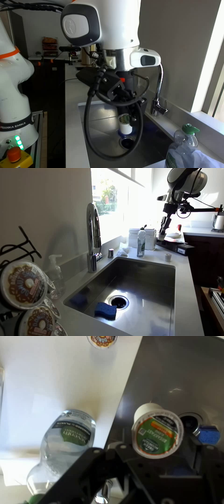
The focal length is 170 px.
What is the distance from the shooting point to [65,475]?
96 millimetres

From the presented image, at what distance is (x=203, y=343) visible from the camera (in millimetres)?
446

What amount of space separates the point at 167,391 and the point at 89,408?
271mm

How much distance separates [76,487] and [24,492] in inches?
22.13

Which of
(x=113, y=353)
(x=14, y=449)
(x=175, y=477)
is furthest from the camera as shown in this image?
(x=14, y=449)

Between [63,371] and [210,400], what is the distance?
0.454m

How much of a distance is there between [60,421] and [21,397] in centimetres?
11.4

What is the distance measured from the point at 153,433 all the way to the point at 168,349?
0.385 metres

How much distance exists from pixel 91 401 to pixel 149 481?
0.305 meters

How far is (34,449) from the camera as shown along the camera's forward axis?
1.496 feet

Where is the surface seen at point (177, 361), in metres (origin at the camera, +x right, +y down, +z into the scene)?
(0.186, -0.165, 0.475)

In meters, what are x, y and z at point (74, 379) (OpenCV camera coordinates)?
(-0.076, -0.081, 0.351)

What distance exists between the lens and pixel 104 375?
341 millimetres

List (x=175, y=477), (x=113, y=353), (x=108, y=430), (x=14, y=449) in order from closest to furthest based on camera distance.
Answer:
1. (x=175, y=477)
2. (x=113, y=353)
3. (x=108, y=430)
4. (x=14, y=449)

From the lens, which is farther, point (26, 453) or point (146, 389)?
point (146, 389)

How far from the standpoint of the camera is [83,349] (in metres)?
0.321

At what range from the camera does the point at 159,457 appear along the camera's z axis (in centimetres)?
16.3

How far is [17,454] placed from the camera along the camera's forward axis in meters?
0.471

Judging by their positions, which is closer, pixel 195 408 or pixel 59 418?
pixel 59 418

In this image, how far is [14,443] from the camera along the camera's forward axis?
45.1 centimetres

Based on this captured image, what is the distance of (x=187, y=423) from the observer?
0.587m

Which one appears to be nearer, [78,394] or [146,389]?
[78,394]

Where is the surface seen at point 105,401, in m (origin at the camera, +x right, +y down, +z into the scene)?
(-0.014, -0.039, 0.371)
